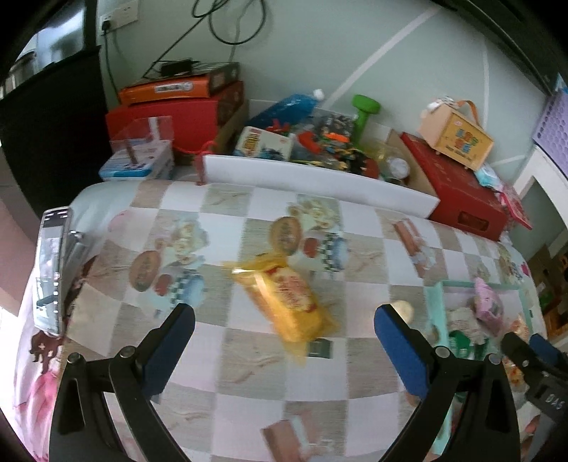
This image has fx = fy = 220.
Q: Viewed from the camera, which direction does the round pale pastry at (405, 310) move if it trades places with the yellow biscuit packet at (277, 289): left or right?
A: left
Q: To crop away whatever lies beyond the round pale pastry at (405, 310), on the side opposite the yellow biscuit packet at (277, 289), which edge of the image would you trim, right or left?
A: right
